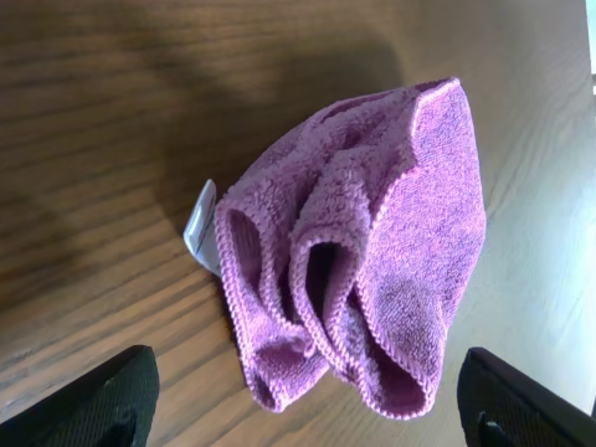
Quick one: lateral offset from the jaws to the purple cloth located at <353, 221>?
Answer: 1.4 centimetres to the right
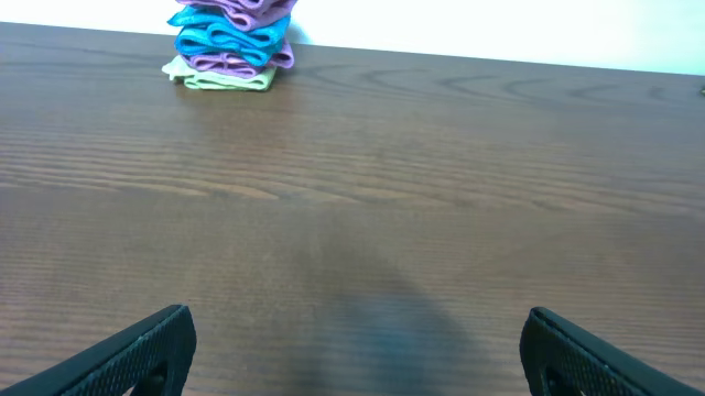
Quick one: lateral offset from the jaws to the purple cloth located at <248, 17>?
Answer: 11.4 centimetres to the left
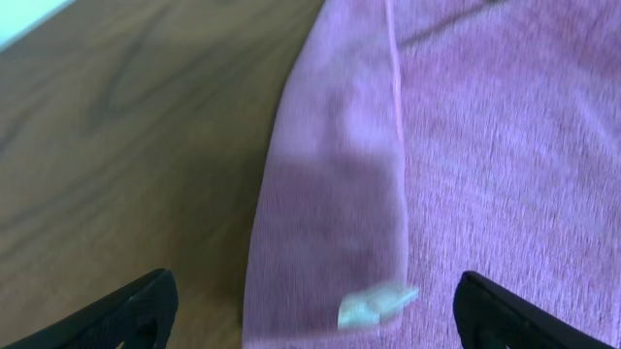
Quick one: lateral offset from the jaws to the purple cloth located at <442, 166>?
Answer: 7.9 centimetres to the right
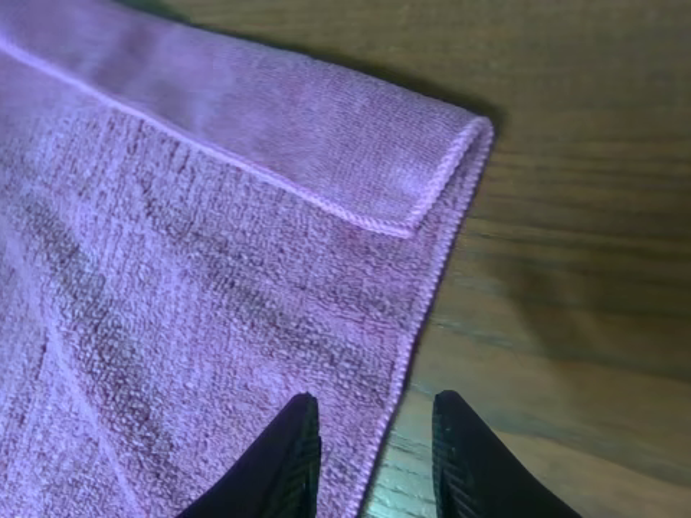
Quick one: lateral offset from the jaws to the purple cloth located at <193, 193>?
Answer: 7.9 centimetres to the left
